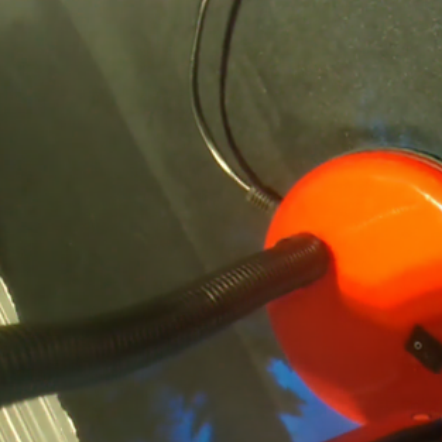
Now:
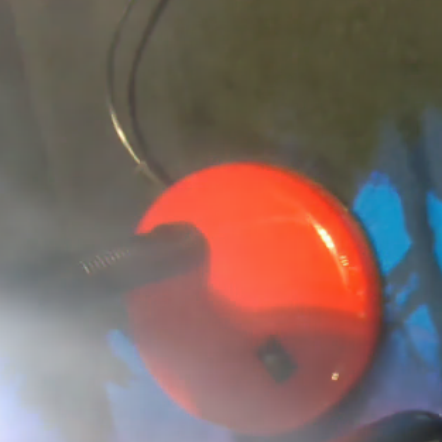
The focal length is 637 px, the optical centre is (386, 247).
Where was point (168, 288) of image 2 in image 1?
[306, 304]
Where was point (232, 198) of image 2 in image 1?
[339, 196]
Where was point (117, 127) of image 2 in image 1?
[221, 162]
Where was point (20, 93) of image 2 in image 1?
[136, 162]
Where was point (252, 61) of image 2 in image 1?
[322, 55]
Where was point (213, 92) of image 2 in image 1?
[296, 99]
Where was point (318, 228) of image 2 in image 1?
[434, 202]
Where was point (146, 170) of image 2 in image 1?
[257, 196]
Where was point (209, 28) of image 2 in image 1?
[275, 38]
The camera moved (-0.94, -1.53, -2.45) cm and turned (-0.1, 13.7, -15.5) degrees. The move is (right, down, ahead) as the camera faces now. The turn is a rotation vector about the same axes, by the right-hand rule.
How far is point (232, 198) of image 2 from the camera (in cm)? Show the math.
Match in image 1: (339, 196)
Lens distortion: small
Corrected for the turn = (339, 196) rotated by (0.1, -13.7, 15.5) degrees = (199, 160)
Shift in y = 160 − 198 = -38 px
Pixels from centre = 160 − 247 = -87 px
Depth = (focal length × move down − pixels from centre × move ahead) ÷ shift = (637 × (-1.53) − (-87) × (-2.45)) ÷ (-38) = (-974.61 − 213.15) ÷ (-38) = -1187.76 ÷ (-38) = 31.3 cm
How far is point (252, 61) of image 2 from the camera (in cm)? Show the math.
Match in image 1: (322, 55)
Lens distortion: small
Corrected for the turn = (322, 55) rotated by (0.1, -13.7, 15.5) degrees = (221, 14)
Shift in y = 14 − 61 = -47 px
Pixels from centre = 14 − 247 = -233 px
Depth = (focal length × move down − pixels from centre × move ahead) ÷ shift = (637 × (-1.53) − (-233) × (-2.45)) ÷ (-47) = (-974.61 − 570.85) ÷ (-47) = -1545.46 ÷ (-47) = 32.9 cm
